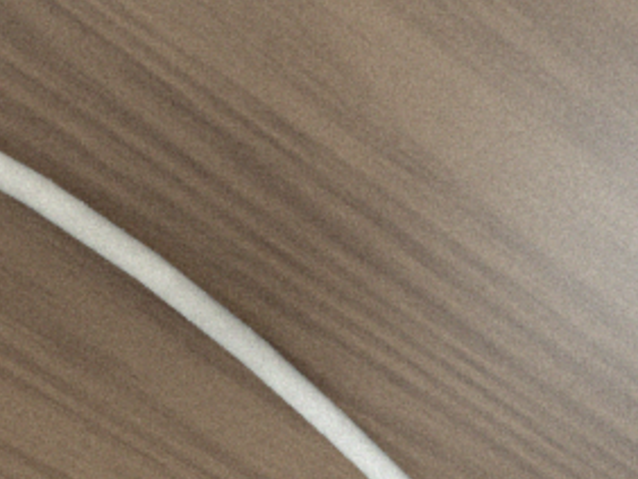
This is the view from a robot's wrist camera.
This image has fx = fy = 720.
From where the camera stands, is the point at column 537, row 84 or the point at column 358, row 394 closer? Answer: the point at column 537, row 84
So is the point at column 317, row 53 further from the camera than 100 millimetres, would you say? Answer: yes
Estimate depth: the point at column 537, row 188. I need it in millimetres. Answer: 145 millimetres
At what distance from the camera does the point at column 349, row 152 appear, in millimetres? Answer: 149 millimetres
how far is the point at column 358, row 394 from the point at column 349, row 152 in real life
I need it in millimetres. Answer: 54 millimetres
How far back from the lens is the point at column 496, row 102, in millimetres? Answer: 142 millimetres
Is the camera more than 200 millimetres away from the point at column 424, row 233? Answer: no
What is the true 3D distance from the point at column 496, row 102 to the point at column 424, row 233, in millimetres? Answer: 30 millimetres
